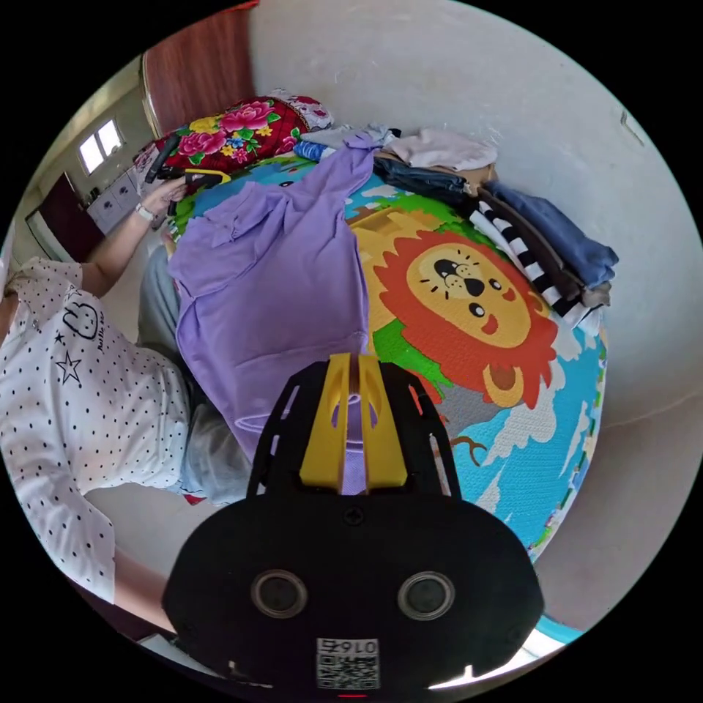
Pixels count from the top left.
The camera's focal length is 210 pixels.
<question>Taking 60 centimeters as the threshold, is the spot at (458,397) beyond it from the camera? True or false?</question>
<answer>False.</answer>
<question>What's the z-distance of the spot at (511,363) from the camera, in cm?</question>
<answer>31.4</answer>
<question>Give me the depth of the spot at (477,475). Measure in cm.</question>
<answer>24.7</answer>
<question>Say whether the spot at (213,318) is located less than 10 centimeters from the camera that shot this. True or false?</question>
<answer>False.</answer>
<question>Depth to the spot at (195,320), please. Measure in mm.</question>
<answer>358</answer>
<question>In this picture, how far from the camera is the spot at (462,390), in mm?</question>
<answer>297</answer>
